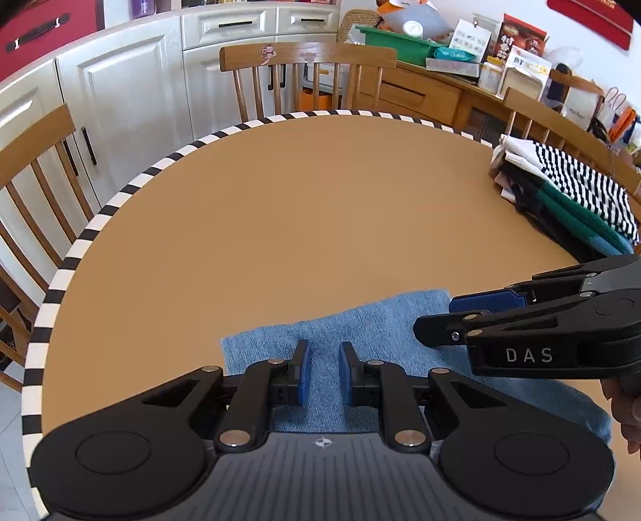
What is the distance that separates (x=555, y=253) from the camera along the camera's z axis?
325 mm

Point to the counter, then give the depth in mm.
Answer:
[280, 208], 318 mm

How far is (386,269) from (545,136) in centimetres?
79.0

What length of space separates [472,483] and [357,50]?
2.825ft

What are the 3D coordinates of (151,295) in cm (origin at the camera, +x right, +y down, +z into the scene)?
(-15.9, 1.3, 24.0)

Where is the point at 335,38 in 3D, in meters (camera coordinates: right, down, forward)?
(0.053, -1.237, 1.147)

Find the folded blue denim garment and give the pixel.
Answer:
(360, 333)

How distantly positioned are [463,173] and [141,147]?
3.429 feet

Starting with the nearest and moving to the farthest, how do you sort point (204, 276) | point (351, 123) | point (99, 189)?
1. point (204, 276)
2. point (351, 123)
3. point (99, 189)

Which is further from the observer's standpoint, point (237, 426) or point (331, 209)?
point (331, 209)

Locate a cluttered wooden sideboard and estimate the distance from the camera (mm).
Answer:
(420, 92), 824 mm

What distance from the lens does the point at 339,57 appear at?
0.621 meters

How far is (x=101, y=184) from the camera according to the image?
2.598 feet

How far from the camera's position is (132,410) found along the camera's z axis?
0.061 m

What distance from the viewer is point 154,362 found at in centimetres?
20.3

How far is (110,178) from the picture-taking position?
81.3 centimetres

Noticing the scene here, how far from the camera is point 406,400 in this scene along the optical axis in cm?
7.7

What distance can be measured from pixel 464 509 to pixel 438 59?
107.1cm

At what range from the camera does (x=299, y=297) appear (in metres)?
0.250

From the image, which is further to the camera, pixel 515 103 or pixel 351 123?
pixel 515 103
